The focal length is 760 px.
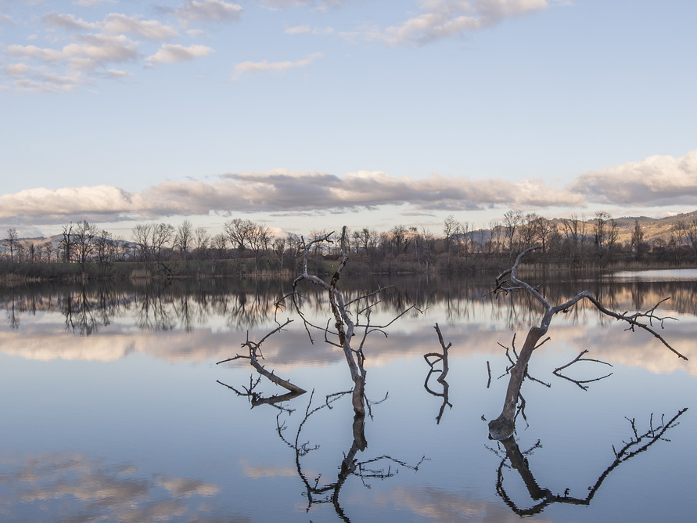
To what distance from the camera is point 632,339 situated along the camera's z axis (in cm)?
1927

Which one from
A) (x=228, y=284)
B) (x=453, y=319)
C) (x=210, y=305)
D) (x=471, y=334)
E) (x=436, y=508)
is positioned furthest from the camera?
(x=228, y=284)

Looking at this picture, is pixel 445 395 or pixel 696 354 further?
pixel 696 354

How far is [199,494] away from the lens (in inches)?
292

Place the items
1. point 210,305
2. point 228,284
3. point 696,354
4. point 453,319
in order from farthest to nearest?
point 228,284, point 210,305, point 453,319, point 696,354

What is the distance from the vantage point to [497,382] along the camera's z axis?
13.6 m

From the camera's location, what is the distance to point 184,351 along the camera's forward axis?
1826 cm

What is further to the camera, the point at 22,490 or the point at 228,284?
the point at 228,284

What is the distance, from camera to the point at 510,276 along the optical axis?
37.1 feet

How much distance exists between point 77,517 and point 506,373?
924cm

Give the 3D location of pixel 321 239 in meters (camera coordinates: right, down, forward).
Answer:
(-0.38, -0.32, 10.82)

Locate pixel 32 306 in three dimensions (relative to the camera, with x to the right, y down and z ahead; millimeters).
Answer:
(-15296, 2186, 36600)

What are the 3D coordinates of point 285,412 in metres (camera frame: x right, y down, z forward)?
(-0.94, 2.24, 11.43)

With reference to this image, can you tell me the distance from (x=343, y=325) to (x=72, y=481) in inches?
238

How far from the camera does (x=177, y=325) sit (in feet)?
83.2

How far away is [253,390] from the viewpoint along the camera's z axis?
1294 centimetres

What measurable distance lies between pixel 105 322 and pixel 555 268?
52.0 m

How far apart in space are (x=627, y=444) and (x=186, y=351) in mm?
11666

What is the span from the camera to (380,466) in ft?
27.5

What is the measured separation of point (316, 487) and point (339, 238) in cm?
401

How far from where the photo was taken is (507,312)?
29558 mm

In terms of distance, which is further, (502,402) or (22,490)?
(502,402)

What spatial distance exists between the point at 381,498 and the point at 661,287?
38.1m
